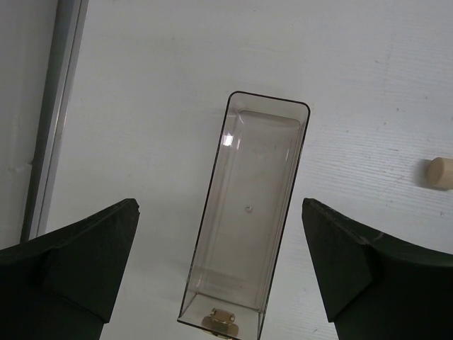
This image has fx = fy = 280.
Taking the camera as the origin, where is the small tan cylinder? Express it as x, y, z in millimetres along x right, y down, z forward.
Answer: (206, 0, 266)
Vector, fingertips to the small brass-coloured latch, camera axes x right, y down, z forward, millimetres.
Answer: (-3, 133, 128)
